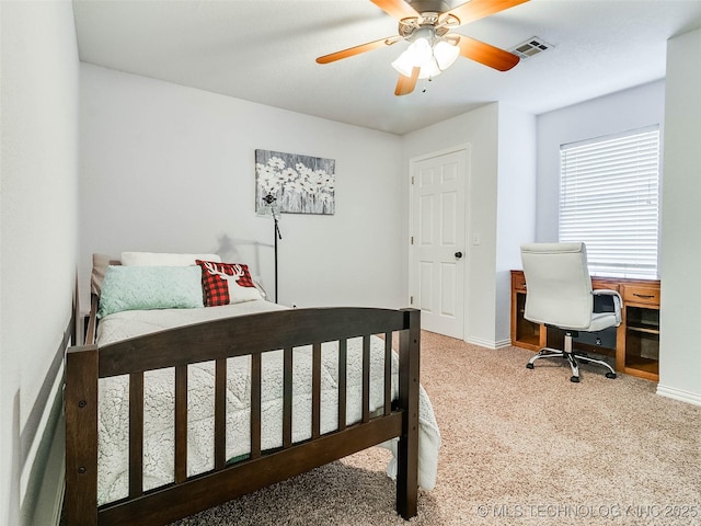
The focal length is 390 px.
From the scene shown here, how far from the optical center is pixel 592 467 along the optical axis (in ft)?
5.67

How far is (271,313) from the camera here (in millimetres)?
1110

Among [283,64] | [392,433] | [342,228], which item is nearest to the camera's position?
[392,433]

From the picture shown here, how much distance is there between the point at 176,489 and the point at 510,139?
12.7 feet

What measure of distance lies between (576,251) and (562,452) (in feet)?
4.66

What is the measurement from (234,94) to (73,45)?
4.17 ft

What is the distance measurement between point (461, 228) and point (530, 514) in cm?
292

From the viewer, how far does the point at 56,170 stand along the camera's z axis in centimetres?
162

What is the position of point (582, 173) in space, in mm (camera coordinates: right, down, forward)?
(2193, -845, 3686)

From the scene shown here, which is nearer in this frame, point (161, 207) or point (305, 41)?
point (305, 41)

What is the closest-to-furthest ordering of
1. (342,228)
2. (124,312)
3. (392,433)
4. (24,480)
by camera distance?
1. (24,480)
2. (392,433)
3. (124,312)
4. (342,228)

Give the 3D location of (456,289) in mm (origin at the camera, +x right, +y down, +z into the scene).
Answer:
(1108, 281, 4082)

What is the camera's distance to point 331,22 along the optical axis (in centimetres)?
231

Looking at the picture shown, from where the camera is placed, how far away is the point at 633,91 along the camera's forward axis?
10.8ft

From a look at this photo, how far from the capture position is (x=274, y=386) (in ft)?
3.88

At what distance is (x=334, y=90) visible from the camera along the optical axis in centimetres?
334

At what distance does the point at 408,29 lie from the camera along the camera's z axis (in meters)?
2.03

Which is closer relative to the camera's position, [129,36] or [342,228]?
[129,36]

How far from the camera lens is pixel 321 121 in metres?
4.07

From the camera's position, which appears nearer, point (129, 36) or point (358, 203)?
point (129, 36)

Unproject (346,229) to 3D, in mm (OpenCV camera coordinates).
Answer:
(-42, -368, 4293)

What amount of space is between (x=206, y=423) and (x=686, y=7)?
10.3 ft

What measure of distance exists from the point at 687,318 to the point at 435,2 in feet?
7.94
